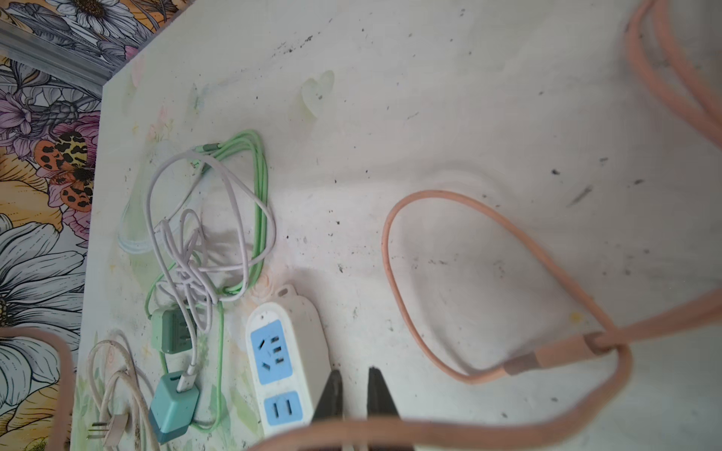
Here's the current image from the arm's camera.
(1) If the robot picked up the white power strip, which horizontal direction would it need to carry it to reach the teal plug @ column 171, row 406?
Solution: left
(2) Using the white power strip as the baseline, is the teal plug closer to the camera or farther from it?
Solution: farther
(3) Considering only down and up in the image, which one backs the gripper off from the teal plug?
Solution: up
